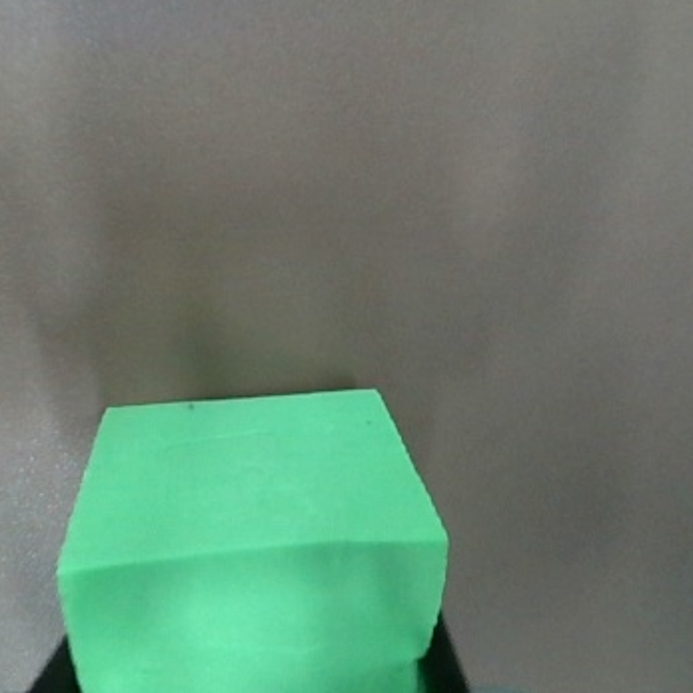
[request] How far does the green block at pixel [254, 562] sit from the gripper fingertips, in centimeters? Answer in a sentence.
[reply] The distance from the fingertips to the green block at pixel [254, 562] is 5.3 cm.
